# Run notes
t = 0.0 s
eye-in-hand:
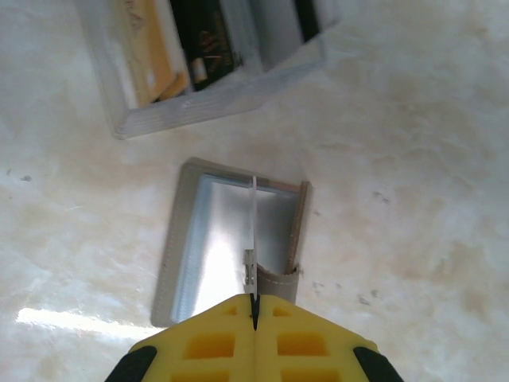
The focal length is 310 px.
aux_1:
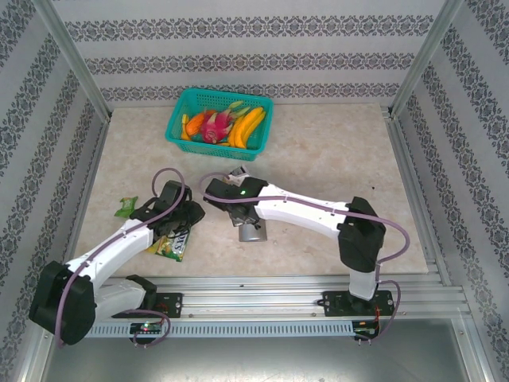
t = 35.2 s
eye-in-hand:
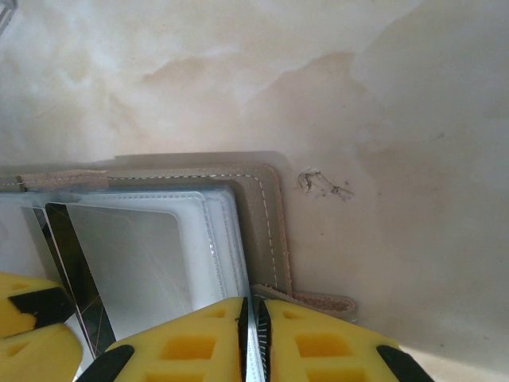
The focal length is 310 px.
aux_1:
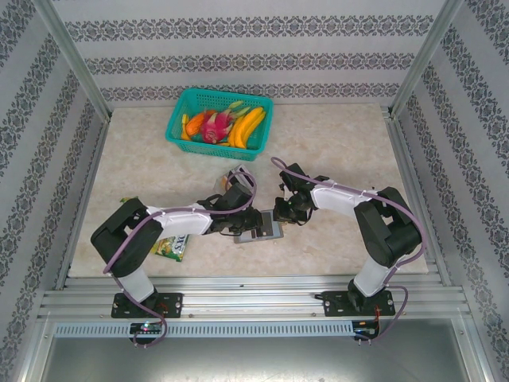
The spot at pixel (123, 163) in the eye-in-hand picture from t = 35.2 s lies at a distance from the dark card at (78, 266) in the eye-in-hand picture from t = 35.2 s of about 5.2 centimeters.
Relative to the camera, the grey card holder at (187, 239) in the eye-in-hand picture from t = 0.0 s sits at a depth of 20.3 centimeters.
